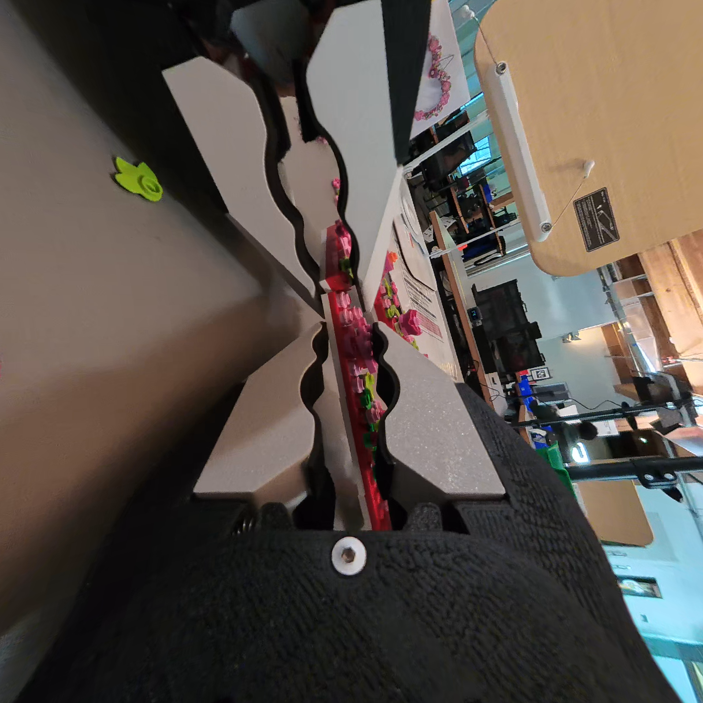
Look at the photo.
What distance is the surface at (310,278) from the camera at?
around 12.7 centimetres
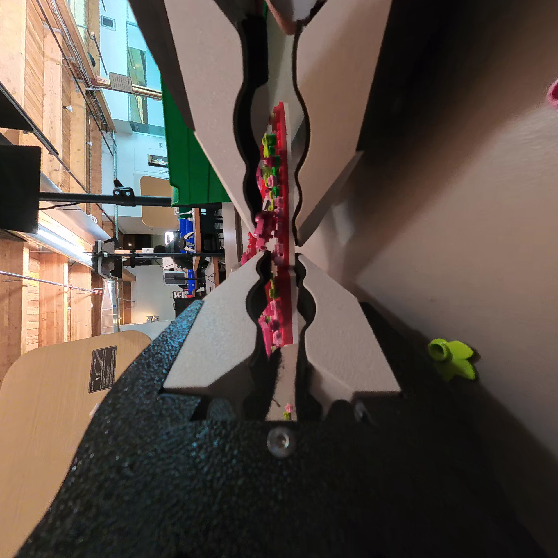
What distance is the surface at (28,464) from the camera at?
around 33.8 centimetres
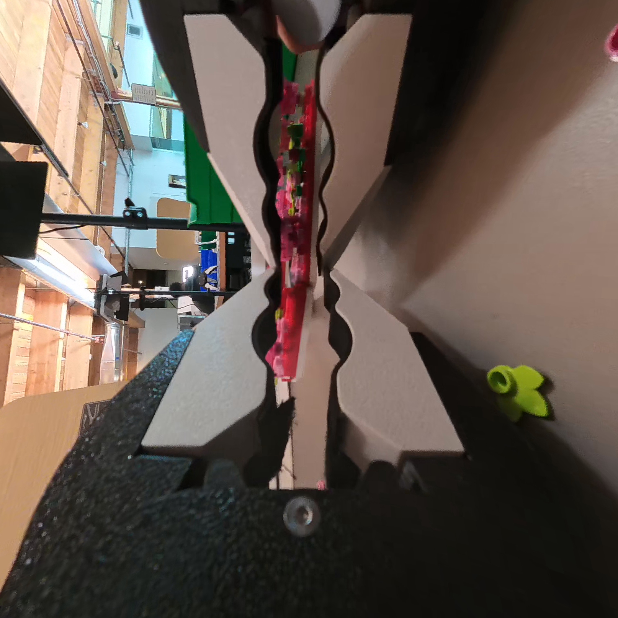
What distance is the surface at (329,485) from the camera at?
around 20.1 centimetres
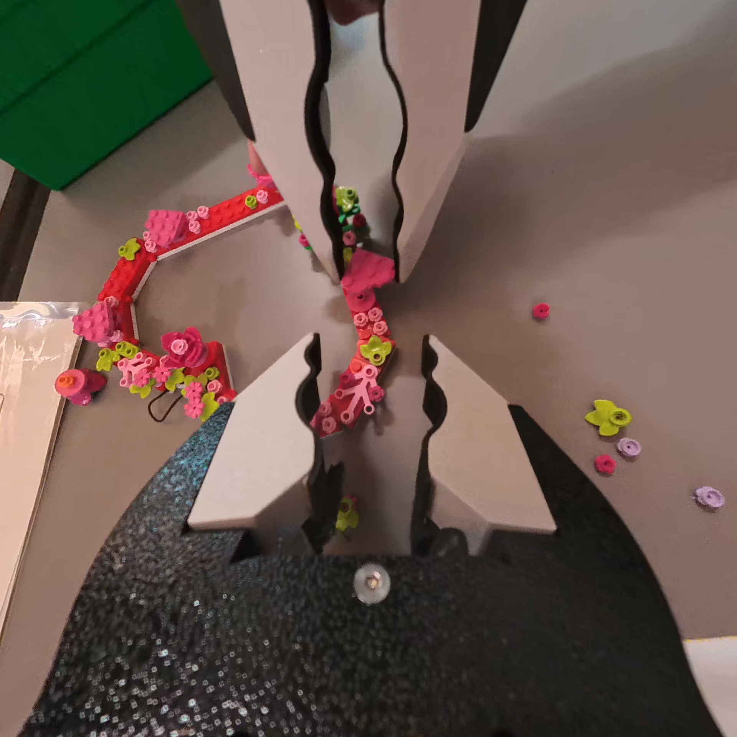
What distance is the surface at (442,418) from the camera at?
around 9.4 centimetres
